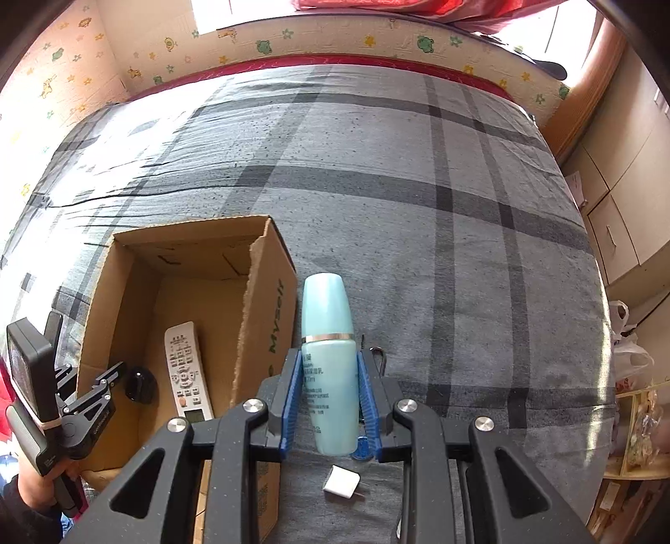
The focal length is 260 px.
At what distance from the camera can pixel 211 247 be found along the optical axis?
23.6 cm

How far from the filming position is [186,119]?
50.8 cm

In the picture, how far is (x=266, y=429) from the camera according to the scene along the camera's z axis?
0.071 metres

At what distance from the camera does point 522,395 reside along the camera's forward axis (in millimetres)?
230

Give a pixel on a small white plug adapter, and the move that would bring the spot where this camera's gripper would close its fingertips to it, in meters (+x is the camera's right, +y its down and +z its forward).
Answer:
(343, 481), offset (0.011, 0.149, 0.071)

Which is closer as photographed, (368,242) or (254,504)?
(254,504)

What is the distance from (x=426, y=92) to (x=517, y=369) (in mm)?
654

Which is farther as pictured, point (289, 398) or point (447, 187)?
point (447, 187)

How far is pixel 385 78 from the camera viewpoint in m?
0.513

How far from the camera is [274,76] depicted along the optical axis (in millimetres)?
547

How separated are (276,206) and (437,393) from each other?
1.062 ft

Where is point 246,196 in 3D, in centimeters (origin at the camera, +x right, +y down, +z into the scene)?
(-13.1, -14.7, 36.9)

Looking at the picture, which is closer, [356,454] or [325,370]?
[325,370]

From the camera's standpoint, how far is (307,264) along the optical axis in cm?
31.4

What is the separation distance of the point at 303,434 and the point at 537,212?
1.659 ft

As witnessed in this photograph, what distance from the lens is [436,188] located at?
14.16 inches

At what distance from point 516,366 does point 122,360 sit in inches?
18.92

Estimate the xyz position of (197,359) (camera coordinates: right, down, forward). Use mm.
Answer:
(-145, 76, 248)
